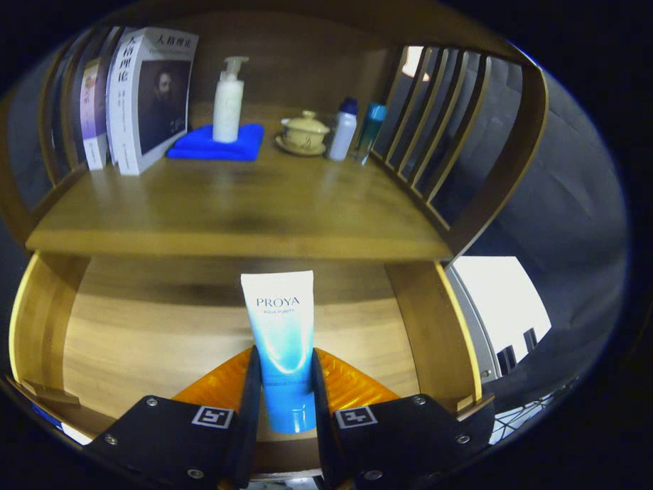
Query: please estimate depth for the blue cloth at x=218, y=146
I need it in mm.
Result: About 284 mm from the camera.
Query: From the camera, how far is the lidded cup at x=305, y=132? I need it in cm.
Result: Roughly 31.9 cm from the viewpoint.
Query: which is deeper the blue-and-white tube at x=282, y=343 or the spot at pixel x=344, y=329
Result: The spot at pixel x=344, y=329 is further away.
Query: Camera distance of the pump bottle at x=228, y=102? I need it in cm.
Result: Maybe 26.0 cm.
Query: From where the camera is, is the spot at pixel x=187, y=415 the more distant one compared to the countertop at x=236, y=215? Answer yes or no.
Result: No.
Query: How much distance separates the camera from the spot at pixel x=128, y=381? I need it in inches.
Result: Around 5.3 in.
